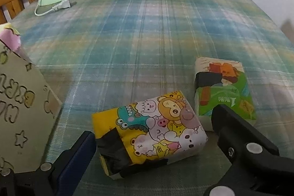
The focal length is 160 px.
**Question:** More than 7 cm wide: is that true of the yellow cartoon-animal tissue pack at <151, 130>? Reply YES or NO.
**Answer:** NO

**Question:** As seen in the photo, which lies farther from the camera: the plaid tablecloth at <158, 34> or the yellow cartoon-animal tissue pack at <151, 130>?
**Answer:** Probably the plaid tablecloth.

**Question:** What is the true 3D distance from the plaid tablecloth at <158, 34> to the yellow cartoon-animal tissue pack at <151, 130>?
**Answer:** Around 0.157 m, point to point.

